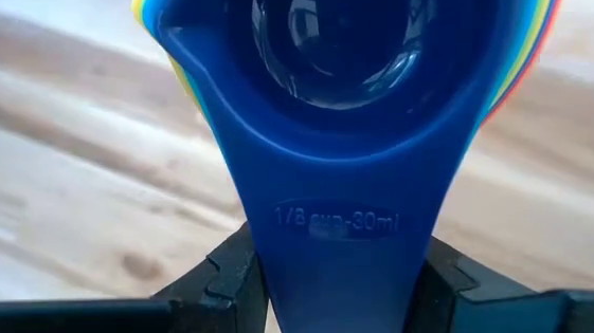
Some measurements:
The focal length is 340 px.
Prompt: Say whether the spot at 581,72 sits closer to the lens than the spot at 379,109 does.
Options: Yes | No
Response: No

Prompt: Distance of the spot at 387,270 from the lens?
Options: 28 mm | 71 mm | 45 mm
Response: 71 mm

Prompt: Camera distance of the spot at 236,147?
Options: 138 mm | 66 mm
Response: 66 mm

